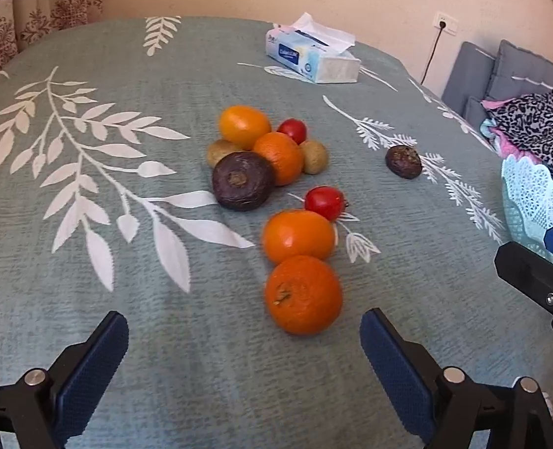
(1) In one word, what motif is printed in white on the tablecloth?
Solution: Leaves
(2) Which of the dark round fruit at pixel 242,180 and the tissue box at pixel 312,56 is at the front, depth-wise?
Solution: dark round fruit
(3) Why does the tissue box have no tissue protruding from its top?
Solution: A white tissue is protruding.
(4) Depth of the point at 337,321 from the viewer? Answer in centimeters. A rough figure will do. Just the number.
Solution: 16
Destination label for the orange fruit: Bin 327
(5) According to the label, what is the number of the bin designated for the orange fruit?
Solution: The orange fruit is designated for bin 327.
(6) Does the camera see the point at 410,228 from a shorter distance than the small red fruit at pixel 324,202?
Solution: no
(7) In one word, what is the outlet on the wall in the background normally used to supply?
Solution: Electricity
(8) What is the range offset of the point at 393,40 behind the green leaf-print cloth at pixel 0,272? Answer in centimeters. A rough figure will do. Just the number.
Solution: 105
